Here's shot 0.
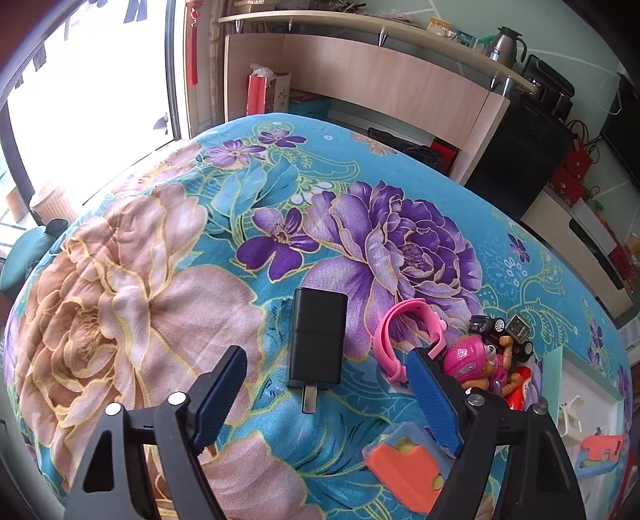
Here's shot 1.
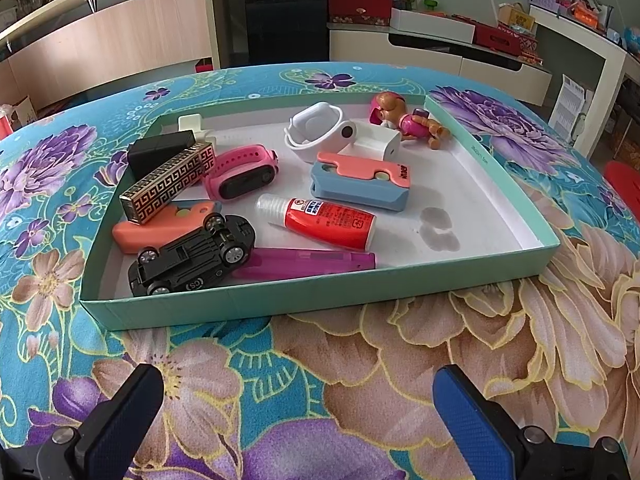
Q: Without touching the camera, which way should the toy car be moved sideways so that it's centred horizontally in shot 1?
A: Right.
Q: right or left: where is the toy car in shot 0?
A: Right.
